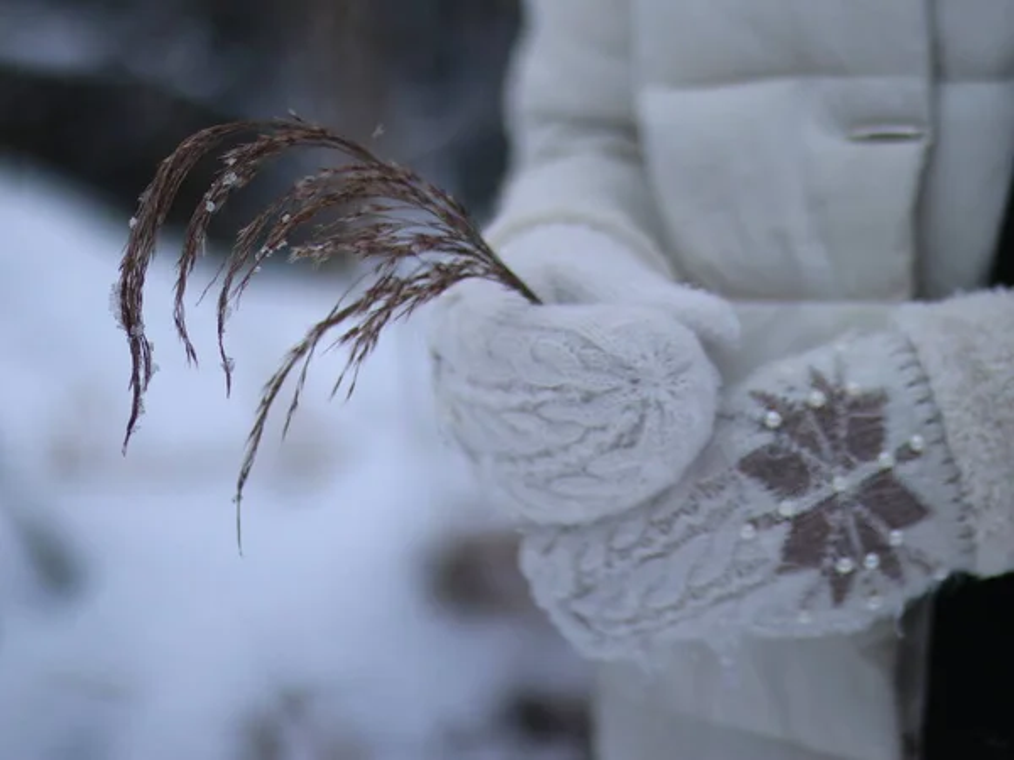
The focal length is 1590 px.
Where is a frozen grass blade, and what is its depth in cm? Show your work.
Pixel: (335, 223)
Opposite edges: (119, 281), (474, 223)
Span in pixels = √((474 − 119)² + (281 − 223)²) = 360 px
Real span ≈ 14.1 cm
Distance = focal length × real span ÷ span in pixels = 1590 × 14.1 ÷ 360 = 62.3 cm
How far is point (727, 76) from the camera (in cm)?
81.4
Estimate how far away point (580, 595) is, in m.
0.753
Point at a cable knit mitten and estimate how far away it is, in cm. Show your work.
Pixel: (776, 515)
Opposite edges: (556, 620), (942, 434)
Span in pixels = √((942 − 556)² + (620 − 434)²) = 428 px
Real span ≈ 19.4 cm
Distance = focal length × real span ÷ span in pixels = 1590 × 19.4 ÷ 428 = 72.1 cm
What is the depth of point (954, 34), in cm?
75.4
